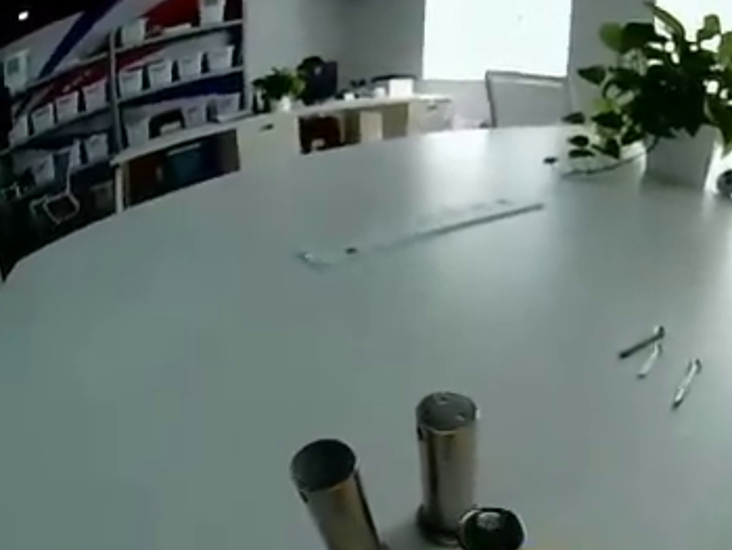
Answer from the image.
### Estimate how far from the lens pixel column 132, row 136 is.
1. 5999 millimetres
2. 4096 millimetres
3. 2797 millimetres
2. 4096 millimetres

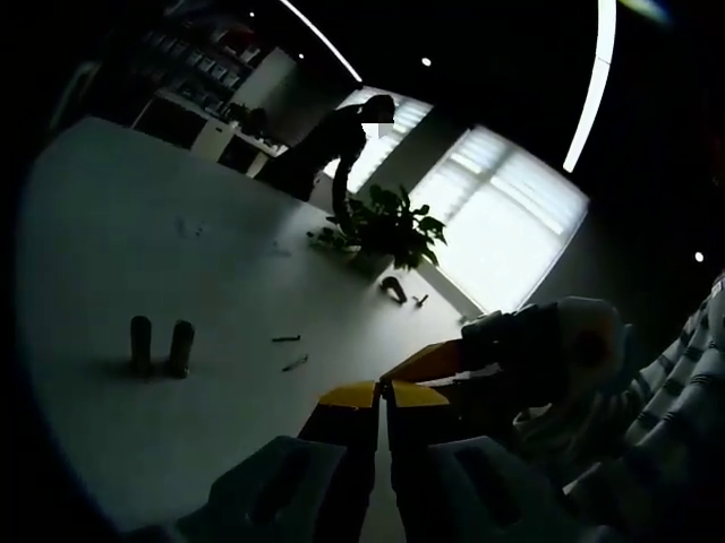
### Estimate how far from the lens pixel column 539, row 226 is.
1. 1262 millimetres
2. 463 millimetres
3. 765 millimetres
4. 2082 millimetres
4. 2082 millimetres

